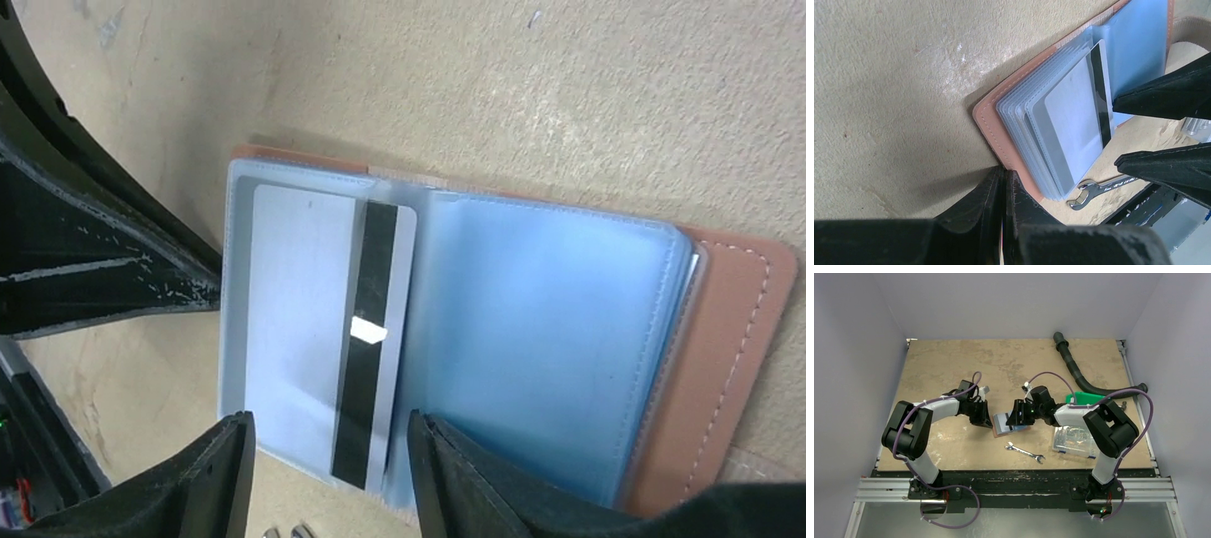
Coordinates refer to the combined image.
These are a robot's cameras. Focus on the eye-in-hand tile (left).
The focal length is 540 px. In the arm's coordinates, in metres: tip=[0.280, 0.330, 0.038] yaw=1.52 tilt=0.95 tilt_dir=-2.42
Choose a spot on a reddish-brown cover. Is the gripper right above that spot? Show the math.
Reddish-brown cover: pixel (719, 350)
Where the gripper would land: (366, 426)
Offset right in the image ≈ 0.082 m
Offset up in the image ≈ 0.031 m
Image right, in the arm's axes = (cos(yaw), sin(yaw)) = (cos(1.52), sin(1.52)) = (0.051, 0.999)
Image up, in the arm's axes = (-sin(yaw), cos(yaw)) = (-0.999, 0.051)
Move = offset right × image right + offset up × image up = 0.082 × (0.051, 0.999) + 0.031 × (-0.999, 0.051) = (-0.027, 0.083) m
New position = tip + move = (0.280, 0.330) + (-0.027, 0.083) = (0.253, 0.413) m
Distance to move = √((-0.027)² + 0.083²) = 0.087 m
Lined up (within 0.02 m)? 0.087 ≥ 0.02, so no
